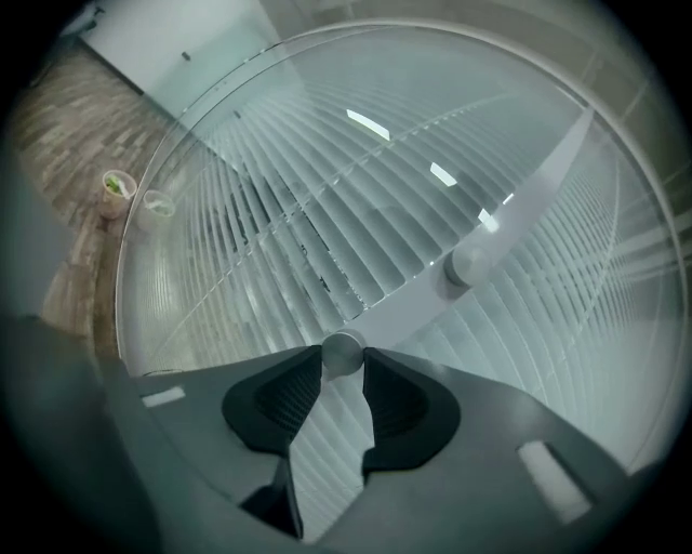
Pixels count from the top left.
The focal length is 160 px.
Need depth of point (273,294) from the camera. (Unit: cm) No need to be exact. 18 cm.
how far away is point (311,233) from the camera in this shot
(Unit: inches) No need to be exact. 7 in.
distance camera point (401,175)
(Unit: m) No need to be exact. 0.16 m.
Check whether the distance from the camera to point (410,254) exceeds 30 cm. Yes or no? No.
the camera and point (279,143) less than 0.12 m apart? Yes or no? No.
